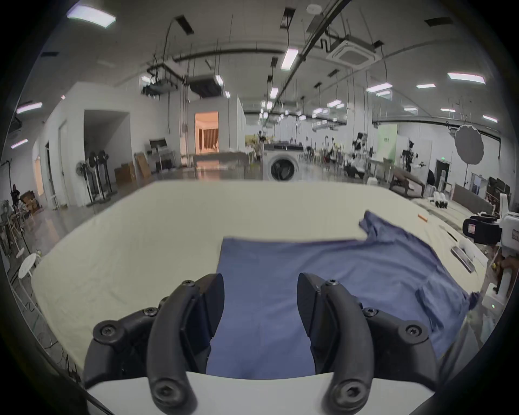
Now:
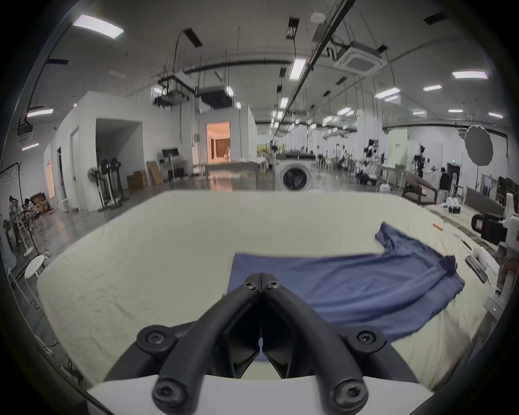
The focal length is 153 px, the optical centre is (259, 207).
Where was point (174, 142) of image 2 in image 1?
[162, 132]
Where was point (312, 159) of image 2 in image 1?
[301, 150]
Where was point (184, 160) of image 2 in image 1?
[172, 151]
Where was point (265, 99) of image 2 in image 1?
[254, 89]
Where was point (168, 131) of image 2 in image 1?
[156, 121]
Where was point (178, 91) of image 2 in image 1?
[167, 80]
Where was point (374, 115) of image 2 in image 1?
[364, 109]
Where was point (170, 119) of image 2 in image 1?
[158, 109]
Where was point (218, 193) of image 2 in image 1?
[206, 182]
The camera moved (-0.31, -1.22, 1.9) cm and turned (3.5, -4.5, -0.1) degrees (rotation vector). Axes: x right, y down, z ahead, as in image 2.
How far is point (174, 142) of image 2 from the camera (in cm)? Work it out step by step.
In image 1: (162, 132)
Lens distortion: too large to triangulate
Depth ~ 566.6 cm
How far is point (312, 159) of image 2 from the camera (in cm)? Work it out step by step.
In image 1: (301, 150)
Lens distortion: small
Without the rotation = (301, 150) rotated by (-3.5, 4.5, 0.1) degrees = (313, 159)
Disparity in x = 313 - 312 = 1 px, too small to triangulate
Depth ~ 202.5 cm
